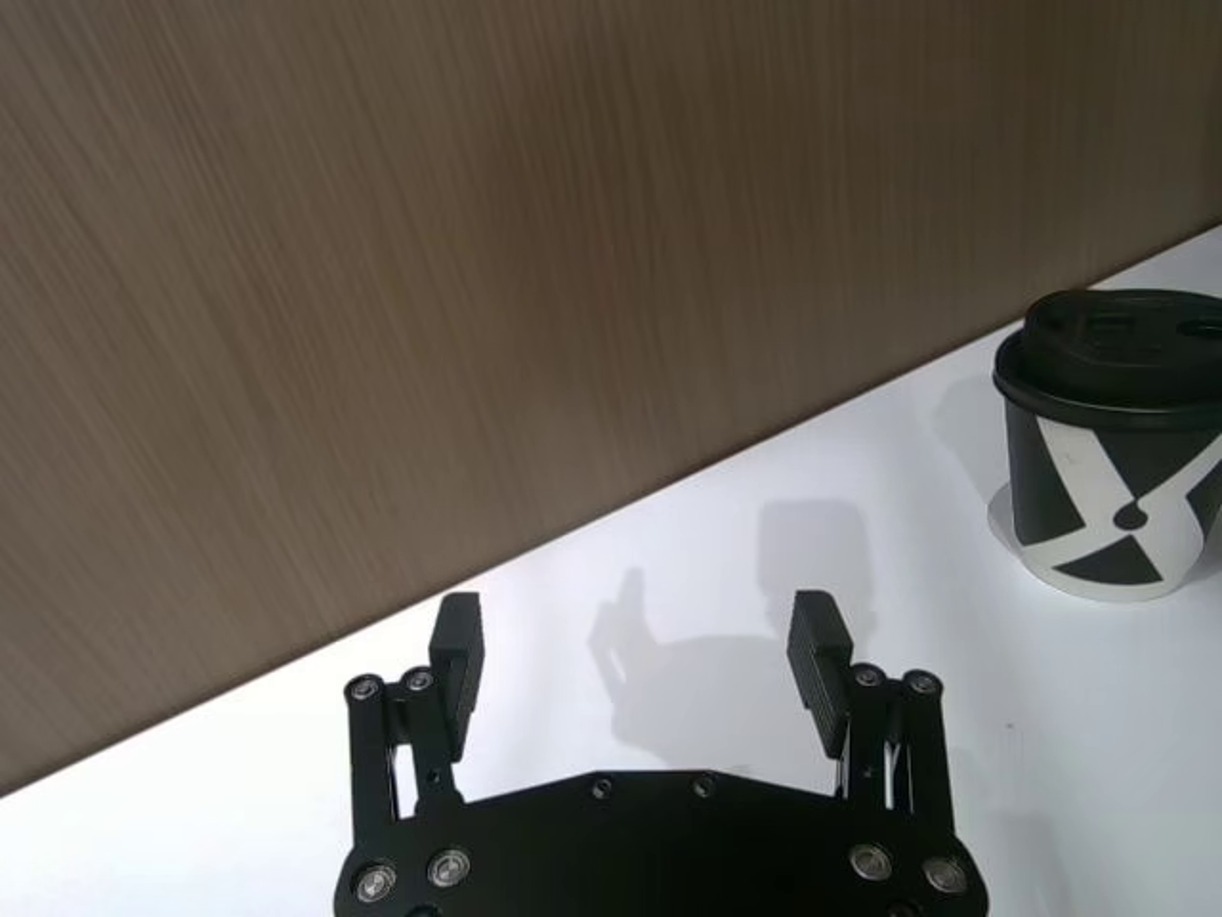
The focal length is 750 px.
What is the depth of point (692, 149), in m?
0.373
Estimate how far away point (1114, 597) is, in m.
0.296
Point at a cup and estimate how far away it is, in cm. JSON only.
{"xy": [1110, 373], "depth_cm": 25.3}
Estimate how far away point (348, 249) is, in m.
0.321
